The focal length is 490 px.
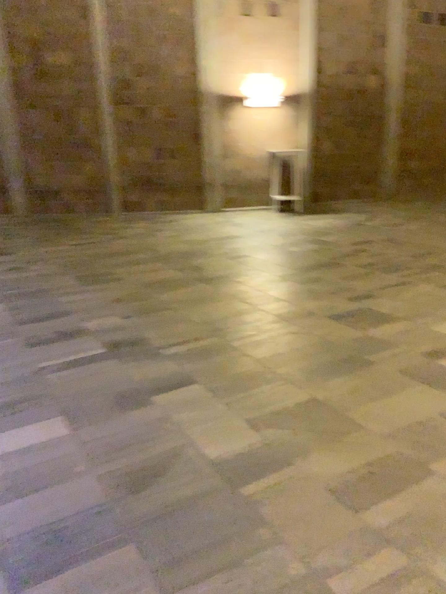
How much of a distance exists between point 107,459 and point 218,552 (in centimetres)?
75

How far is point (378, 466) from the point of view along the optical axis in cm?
208

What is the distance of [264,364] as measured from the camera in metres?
3.08

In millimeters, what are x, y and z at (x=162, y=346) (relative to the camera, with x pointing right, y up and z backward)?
(-411, -383, -3420)

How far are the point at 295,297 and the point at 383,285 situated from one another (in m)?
0.86

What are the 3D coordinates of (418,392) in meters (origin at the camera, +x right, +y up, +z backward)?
(1.06, -0.55, -2.66)

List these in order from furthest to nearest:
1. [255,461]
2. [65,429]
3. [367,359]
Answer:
[367,359] → [65,429] → [255,461]

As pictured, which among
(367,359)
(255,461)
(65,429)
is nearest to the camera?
(255,461)

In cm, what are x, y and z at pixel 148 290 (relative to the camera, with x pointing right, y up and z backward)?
(-70, 0, -469)

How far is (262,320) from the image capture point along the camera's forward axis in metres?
3.81

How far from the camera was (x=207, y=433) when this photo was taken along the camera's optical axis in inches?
93.5

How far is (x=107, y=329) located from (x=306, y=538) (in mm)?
2418

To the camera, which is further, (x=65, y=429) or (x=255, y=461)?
(x=65, y=429)

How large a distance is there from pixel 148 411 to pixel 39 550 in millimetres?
951

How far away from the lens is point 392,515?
5.96ft

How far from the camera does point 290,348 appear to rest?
3297 millimetres

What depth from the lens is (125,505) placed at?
75.4 inches

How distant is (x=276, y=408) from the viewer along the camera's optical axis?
2.57m

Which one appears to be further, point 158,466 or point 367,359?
point 367,359

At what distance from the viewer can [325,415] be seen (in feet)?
8.16

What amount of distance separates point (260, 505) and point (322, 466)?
1.19 ft

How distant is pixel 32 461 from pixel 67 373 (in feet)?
2.93
